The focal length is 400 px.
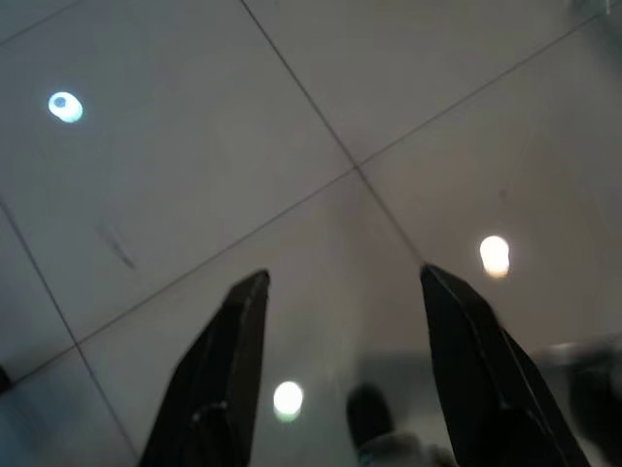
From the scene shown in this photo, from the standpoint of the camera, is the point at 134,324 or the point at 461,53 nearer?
the point at 134,324

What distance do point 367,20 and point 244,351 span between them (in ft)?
2.762

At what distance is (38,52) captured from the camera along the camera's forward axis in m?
0.819

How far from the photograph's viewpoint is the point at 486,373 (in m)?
0.074

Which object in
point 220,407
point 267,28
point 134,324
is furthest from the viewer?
point 267,28

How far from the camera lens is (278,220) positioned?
0.677 meters

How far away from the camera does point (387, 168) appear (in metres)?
0.700

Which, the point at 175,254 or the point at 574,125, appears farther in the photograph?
the point at 574,125

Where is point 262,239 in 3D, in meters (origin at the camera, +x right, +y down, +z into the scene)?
(-0.087, 0.009, 0.672)

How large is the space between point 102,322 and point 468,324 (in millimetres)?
680

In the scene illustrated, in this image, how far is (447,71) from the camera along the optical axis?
78.0 cm

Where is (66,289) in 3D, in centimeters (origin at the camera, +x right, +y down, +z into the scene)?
(-40.6, 8.9, 65.3)

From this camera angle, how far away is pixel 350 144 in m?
0.706

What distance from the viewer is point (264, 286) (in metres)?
0.105

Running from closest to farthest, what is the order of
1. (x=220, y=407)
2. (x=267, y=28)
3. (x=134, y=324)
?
(x=220, y=407)
(x=134, y=324)
(x=267, y=28)

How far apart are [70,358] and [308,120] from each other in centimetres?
55.7

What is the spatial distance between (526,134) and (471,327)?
0.838m

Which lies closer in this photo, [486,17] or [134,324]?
[134,324]

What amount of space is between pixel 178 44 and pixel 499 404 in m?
0.880

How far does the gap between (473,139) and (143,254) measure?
629mm

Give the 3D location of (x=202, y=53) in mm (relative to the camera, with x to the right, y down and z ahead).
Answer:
(-219, -352, 776)

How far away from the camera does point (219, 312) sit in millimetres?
89

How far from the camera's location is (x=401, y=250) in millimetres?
667
